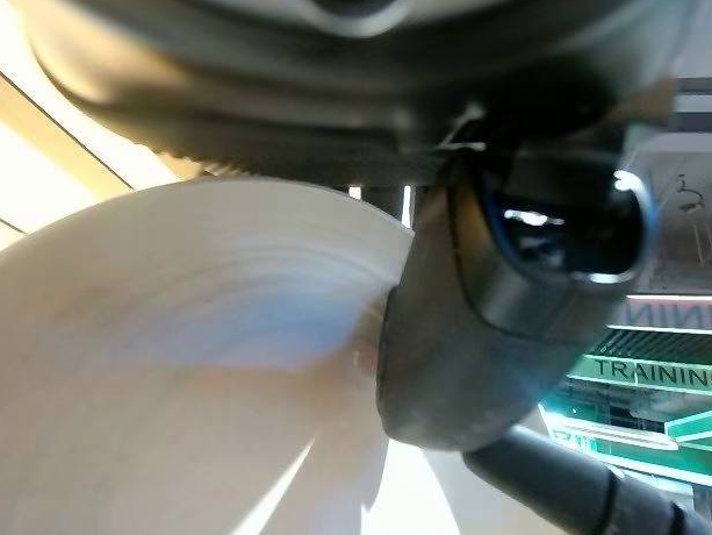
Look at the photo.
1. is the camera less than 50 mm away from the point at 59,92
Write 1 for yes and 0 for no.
0
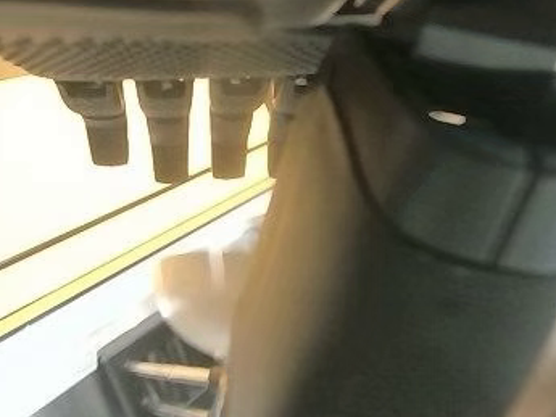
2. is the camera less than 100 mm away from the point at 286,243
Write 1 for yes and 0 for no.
1
